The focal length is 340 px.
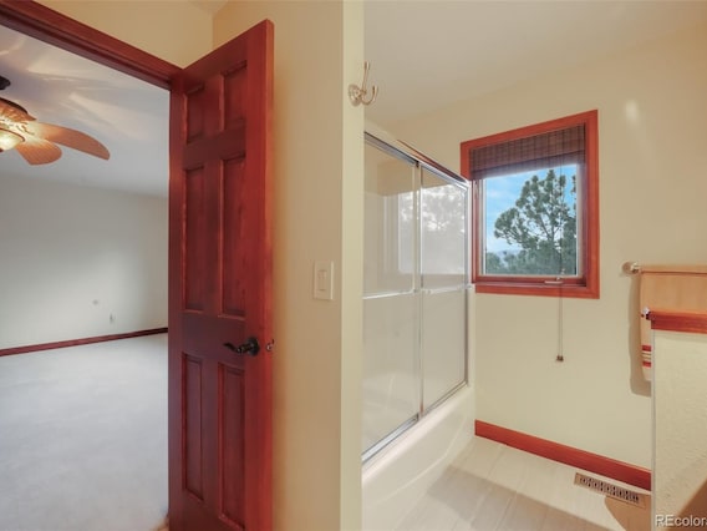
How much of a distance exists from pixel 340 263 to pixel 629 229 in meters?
1.85

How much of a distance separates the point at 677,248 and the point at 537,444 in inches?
55.8

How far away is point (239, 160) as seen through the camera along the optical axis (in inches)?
49.5

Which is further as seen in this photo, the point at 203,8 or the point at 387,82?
the point at 387,82

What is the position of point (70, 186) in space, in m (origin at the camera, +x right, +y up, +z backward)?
(-4.27, 1.19, -4.99)

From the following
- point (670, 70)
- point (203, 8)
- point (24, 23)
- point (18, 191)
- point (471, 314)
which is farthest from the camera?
point (18, 191)

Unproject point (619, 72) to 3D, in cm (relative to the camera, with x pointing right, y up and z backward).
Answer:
(151, 110, -205)

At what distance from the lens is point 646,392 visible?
200 centimetres

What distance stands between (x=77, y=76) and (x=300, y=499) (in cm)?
274

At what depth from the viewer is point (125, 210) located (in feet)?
18.3

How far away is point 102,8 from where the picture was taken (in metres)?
1.24

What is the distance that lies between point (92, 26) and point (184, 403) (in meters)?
1.51

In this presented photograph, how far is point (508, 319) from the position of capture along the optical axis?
8.03 ft

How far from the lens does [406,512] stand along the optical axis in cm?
174

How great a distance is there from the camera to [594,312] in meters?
2.14

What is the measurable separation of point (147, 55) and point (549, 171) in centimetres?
237

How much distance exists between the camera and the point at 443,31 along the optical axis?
6.06 ft

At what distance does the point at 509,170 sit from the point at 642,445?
5.94 ft

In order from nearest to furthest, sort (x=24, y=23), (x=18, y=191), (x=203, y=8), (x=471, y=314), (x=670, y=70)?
(x=24, y=23), (x=203, y=8), (x=670, y=70), (x=471, y=314), (x=18, y=191)

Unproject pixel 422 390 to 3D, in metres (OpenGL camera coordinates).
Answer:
(0.43, -0.78, -2.18)

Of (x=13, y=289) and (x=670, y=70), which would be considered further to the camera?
(x=13, y=289)

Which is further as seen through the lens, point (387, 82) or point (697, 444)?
point (387, 82)

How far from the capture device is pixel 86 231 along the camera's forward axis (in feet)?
17.0
